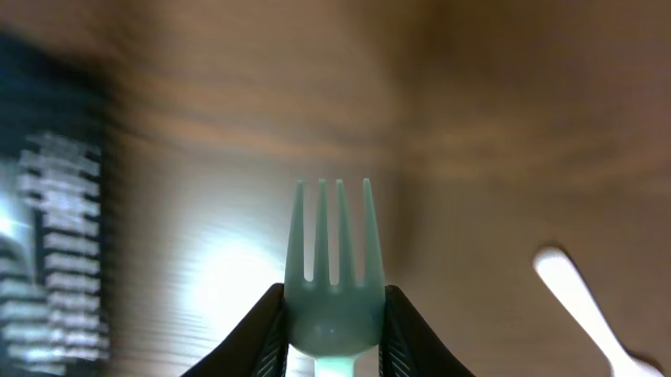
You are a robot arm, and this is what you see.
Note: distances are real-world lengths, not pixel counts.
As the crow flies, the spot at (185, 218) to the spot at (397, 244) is 0.15 m.
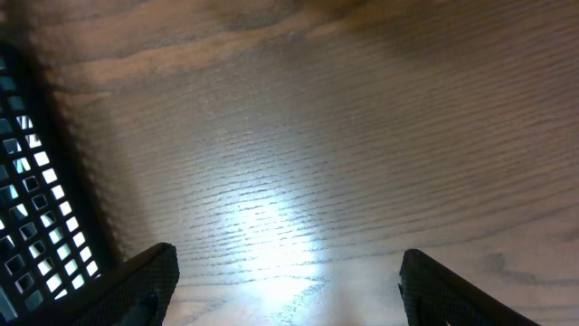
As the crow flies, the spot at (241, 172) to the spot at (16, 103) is 0.14 m.
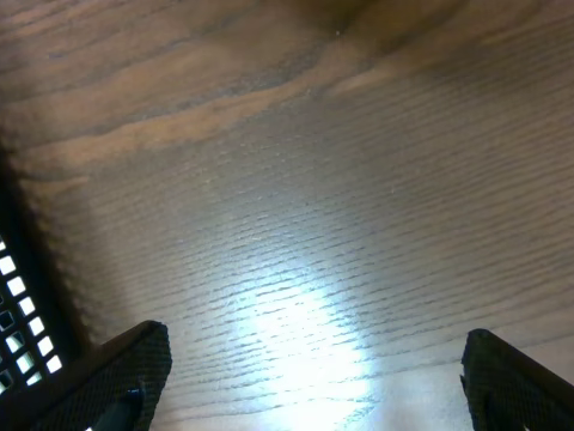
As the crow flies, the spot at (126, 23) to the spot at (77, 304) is 0.16 m.
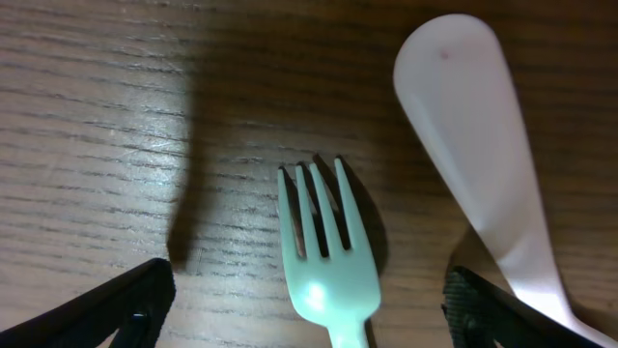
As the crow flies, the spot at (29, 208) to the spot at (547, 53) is 0.14 m.
